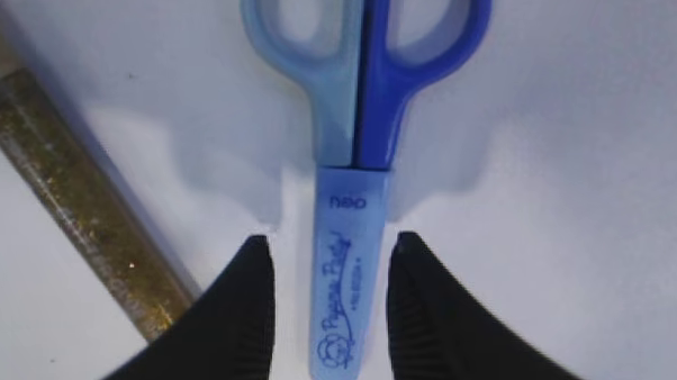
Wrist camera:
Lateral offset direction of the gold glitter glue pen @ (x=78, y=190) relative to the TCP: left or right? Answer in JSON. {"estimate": "left"}
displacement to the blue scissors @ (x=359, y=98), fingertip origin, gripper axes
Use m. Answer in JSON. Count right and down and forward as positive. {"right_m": 0.007, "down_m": -0.030, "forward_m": 0.015}
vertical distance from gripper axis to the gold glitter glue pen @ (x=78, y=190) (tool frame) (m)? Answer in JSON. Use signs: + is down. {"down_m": -0.010}
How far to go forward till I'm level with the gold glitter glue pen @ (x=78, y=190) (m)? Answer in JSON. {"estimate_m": 0.011}
